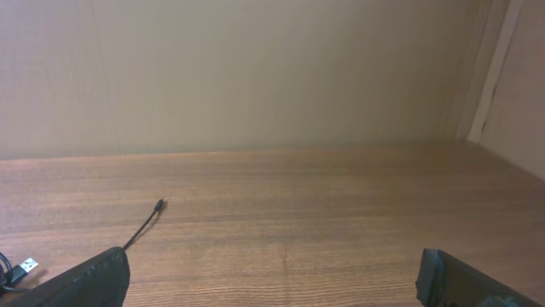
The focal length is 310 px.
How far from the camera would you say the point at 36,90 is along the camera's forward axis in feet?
1.837

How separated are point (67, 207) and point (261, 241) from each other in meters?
0.294

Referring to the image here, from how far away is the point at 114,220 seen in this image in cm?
42.1

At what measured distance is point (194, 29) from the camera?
54.7 centimetres

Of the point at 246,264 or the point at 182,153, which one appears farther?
the point at 182,153

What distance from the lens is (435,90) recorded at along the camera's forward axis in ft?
2.122

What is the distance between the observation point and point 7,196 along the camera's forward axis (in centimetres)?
47.5

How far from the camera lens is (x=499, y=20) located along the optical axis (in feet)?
1.961

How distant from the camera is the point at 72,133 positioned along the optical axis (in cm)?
59.9

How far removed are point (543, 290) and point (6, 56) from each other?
2.742ft

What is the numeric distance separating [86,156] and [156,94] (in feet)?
0.638

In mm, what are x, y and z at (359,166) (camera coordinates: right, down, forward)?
(163, 25, 571)

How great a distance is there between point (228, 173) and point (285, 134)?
168 millimetres

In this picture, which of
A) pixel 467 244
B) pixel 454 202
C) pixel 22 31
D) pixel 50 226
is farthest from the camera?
pixel 22 31

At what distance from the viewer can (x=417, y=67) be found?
2.043 feet

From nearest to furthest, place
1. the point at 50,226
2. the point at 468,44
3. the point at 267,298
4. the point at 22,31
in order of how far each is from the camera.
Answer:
1. the point at 267,298
2. the point at 50,226
3. the point at 22,31
4. the point at 468,44

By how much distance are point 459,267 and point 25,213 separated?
0.536 m

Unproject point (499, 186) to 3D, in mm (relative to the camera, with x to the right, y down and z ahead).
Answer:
(382, 56, 504)

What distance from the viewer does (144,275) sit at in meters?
0.335

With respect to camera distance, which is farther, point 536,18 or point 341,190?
point 536,18

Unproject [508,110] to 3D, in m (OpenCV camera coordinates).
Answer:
(0.478, -0.086, 0.603)

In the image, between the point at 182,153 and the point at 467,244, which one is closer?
the point at 467,244

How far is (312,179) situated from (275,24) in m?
0.290
